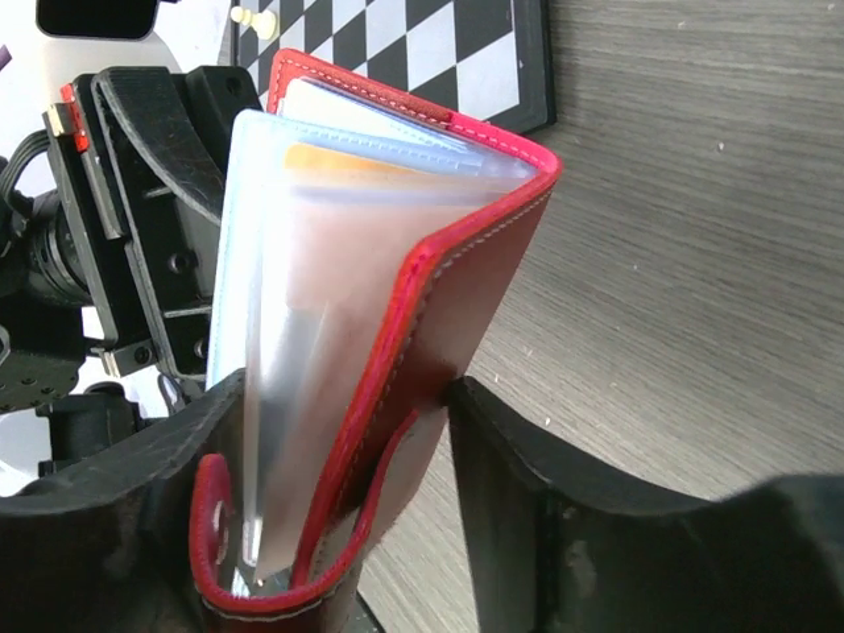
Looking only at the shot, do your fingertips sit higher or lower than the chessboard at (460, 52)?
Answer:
lower
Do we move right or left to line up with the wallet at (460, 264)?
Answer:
right
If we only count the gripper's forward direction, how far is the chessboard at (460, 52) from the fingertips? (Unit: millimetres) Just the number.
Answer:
205
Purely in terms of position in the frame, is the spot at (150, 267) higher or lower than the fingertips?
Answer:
higher
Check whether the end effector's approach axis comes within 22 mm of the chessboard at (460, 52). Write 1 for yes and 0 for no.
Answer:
0
